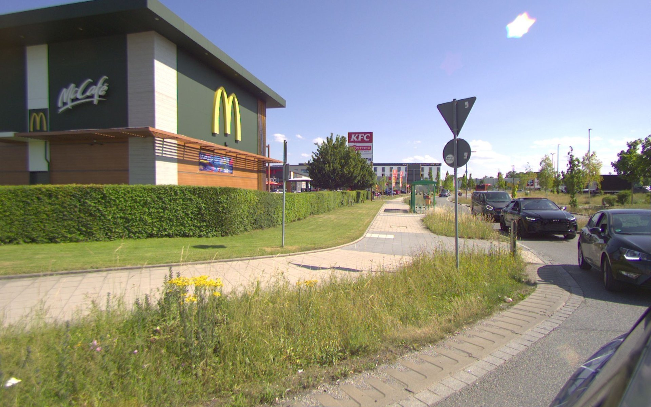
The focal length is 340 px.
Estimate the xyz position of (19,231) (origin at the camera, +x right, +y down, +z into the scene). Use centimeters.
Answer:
(-829, 85, 924)

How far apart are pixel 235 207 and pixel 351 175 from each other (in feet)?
63.2

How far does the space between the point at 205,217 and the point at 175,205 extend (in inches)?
40.5

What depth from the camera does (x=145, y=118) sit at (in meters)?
16.0

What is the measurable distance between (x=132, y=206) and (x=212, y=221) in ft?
8.04

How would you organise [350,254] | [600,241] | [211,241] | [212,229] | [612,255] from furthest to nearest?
[212,229], [211,241], [350,254], [600,241], [612,255]

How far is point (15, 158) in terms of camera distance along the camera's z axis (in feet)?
58.8

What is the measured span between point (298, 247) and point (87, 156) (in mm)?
13644

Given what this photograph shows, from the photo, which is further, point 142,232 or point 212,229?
point 212,229

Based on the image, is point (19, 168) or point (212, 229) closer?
point (212, 229)

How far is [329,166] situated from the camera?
31.0 metres

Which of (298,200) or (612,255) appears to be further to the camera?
(298,200)

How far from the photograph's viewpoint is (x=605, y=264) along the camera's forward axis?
6.36 meters

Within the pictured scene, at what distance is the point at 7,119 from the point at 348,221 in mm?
18970

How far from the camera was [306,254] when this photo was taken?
868cm

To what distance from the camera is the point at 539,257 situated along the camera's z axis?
31.0 ft

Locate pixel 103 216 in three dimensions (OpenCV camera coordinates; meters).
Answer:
(-6.50, 0.49, 10.06)

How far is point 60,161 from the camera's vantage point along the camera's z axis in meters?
17.2

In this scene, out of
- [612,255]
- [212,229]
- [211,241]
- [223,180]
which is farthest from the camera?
[223,180]

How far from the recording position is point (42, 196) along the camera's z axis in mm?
9375

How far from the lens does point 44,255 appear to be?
771cm

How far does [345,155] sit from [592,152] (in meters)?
34.7

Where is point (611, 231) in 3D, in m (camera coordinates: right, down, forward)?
(5.53, 0.59, 6.42)
